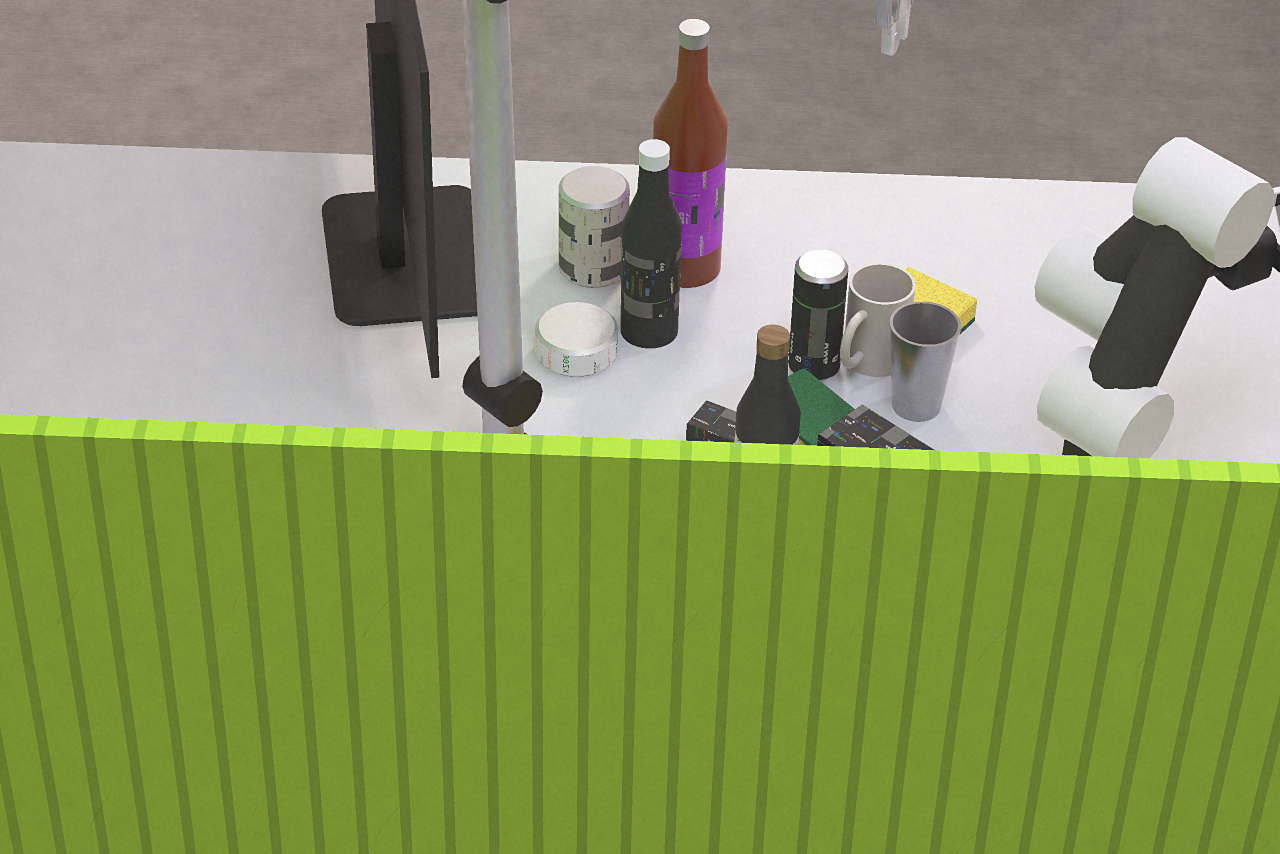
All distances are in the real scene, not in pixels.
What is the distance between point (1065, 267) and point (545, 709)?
0.746 metres

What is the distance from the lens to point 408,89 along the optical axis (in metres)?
2.752

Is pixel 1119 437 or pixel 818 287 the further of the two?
pixel 818 287

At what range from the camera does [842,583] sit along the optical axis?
205.7 cm

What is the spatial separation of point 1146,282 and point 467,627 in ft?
2.561

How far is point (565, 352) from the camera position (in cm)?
290.9

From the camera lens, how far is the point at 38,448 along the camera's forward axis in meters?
1.998

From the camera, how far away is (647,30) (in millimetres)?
4844

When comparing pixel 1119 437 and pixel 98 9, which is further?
pixel 98 9

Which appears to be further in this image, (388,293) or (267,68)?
(267,68)

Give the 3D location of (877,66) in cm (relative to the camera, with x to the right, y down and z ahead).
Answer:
(39.2, -59.6, 477.7)

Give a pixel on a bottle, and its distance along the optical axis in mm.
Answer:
[695, 156], 2930 mm

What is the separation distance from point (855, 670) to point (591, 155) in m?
2.545

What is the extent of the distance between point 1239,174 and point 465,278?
876 mm

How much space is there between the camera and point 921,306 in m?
2.864

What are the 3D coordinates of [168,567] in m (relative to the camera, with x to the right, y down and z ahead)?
(-0.338, 0.101, 2.070)

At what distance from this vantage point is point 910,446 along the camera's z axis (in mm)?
2751

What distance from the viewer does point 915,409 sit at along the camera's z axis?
287.7 cm
